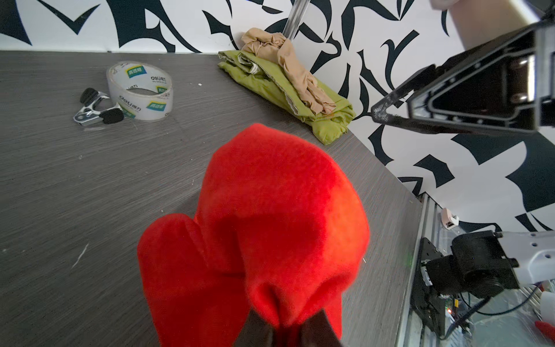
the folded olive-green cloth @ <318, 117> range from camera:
53.2 cm
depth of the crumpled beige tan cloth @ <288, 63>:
54.5 cm
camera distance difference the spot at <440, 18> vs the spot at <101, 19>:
14.2 cm
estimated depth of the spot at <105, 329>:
18.8 cm
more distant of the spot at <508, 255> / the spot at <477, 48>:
the spot at <508, 255>
